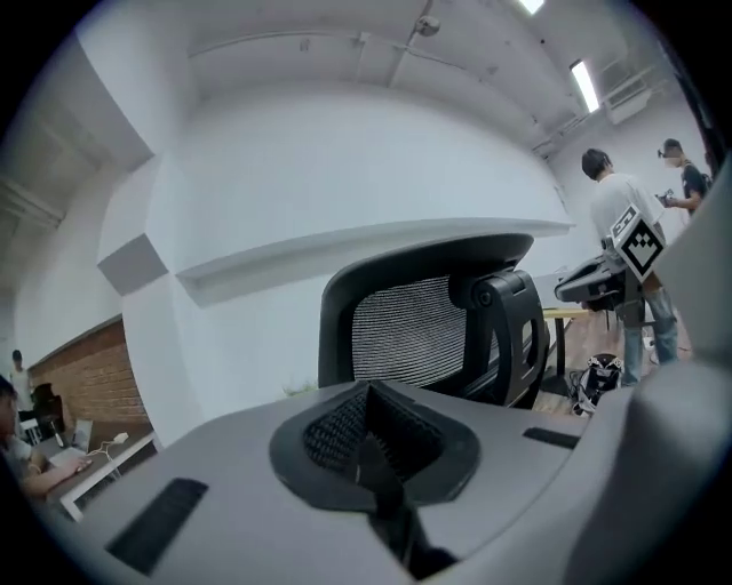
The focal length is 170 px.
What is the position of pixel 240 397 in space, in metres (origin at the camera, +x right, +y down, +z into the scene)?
(-0.642, 0.530, 0.683)

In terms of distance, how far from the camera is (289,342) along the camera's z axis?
0.800 meters

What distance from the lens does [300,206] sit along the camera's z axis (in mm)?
737

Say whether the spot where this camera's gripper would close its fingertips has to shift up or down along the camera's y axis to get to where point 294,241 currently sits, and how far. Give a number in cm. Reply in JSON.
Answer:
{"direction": "up", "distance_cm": 29.0}

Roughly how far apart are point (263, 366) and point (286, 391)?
6.63 inches

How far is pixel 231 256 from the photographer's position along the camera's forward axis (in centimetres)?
64.4

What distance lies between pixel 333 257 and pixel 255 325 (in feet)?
1.744

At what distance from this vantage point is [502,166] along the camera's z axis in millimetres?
1318

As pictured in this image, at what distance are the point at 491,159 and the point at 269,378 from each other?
256.7 centimetres

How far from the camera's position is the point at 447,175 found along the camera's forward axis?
1.024 meters

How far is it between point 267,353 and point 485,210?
1.700 meters

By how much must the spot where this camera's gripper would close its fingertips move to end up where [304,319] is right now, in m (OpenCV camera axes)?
(-0.321, 0.079, 0.725)

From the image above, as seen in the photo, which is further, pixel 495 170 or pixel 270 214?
pixel 495 170

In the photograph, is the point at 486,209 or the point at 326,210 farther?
the point at 486,209

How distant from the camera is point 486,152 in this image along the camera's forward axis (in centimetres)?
127.1

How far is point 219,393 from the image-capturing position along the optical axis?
25.47 inches

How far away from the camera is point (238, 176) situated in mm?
667

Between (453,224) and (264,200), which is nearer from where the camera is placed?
(264,200)

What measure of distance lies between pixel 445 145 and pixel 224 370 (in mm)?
2148

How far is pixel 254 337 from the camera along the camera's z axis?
752 millimetres

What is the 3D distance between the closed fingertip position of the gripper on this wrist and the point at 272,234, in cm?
78.6

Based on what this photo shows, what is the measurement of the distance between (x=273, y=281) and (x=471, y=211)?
132.7 cm

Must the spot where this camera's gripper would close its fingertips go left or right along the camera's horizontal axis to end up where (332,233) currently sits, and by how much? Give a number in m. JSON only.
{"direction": "left", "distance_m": 0.173}

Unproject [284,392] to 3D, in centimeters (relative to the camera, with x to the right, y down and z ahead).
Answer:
(-41.0, 49.4, 73.9)

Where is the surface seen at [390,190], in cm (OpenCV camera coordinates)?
(13.1, -57.6, 87.5)
